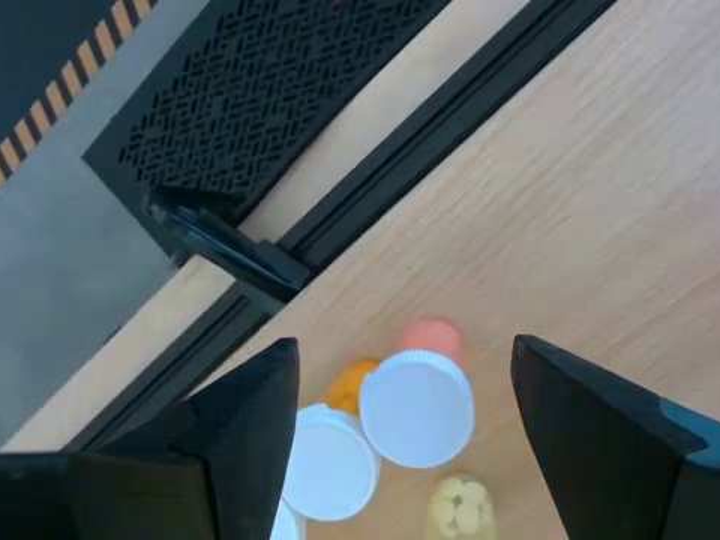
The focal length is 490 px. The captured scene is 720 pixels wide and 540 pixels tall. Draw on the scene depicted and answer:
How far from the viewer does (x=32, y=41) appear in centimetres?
121.9

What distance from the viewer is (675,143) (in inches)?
5.92

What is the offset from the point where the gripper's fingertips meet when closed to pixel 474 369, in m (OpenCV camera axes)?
(0.030, 0.015, 0.060)

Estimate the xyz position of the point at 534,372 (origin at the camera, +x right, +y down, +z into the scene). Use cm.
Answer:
(3.4, 2.0, 9.3)

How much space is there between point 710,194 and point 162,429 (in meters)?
0.166

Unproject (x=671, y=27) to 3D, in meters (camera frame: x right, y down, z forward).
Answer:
(0.095, -0.074, 0.148)

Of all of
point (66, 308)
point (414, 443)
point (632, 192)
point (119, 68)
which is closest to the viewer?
point (414, 443)

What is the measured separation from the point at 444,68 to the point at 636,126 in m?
0.081

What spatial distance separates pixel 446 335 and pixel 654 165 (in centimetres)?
8.6

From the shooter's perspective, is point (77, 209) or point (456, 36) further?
point (77, 209)

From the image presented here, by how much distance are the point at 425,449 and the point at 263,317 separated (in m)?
0.115

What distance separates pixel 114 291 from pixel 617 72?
1.323 m

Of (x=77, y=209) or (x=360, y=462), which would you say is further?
(x=77, y=209)

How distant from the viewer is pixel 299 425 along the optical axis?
0.117 m

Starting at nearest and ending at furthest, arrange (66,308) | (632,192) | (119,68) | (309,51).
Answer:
(632,192) < (309,51) < (119,68) < (66,308)

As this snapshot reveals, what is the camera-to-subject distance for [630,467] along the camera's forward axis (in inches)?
2.57

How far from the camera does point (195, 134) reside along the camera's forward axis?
527mm

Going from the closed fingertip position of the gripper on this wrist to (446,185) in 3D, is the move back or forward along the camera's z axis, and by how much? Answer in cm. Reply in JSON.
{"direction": "forward", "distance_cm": 5.6}

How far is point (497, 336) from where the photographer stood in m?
0.167

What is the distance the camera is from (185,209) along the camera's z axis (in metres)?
0.202

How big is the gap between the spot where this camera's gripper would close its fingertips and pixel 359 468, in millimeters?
29

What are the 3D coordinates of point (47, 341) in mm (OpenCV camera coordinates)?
(-857, 196, 1319)

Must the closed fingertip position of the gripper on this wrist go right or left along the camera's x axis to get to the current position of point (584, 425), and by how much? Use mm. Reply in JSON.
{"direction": "right", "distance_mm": 25}

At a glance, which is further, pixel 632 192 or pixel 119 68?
pixel 119 68

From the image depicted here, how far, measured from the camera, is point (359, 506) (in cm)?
11.5

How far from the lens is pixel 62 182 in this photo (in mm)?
1255

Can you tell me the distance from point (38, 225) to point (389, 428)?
1.463 meters
